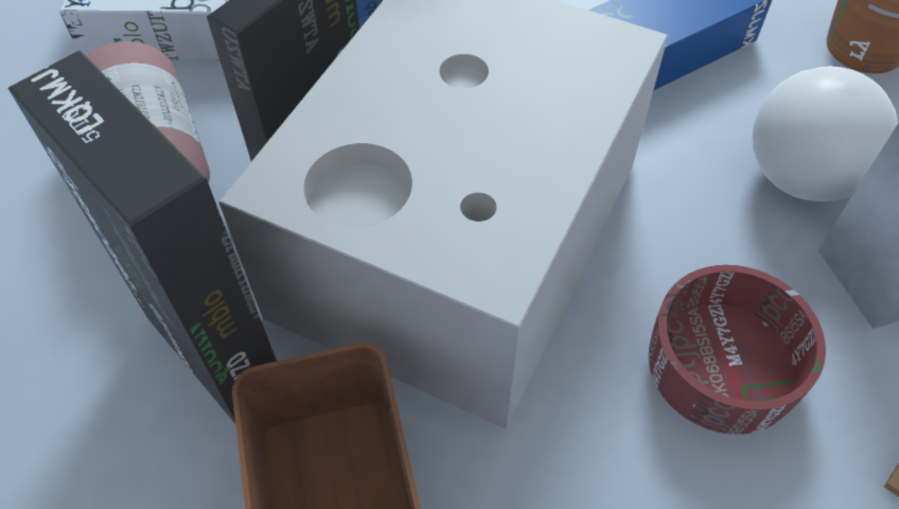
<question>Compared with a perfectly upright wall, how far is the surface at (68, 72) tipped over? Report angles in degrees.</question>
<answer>approx. 90 degrees</answer>
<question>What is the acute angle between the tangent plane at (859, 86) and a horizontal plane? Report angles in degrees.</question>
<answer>approx. 10 degrees</answer>
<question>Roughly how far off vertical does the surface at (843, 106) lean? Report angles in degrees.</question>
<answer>approx. 68 degrees</answer>
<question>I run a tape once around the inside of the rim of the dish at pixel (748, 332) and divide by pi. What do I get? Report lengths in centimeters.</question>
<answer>approx. 5.4 centimetres</answer>
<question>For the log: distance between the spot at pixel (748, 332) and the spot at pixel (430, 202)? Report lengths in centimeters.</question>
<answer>approx. 14.6 centimetres</answer>
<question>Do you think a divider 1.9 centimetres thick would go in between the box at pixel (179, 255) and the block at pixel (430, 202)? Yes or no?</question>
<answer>no</answer>
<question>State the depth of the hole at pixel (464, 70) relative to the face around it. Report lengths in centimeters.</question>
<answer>approx. 0.6 centimetres</answer>
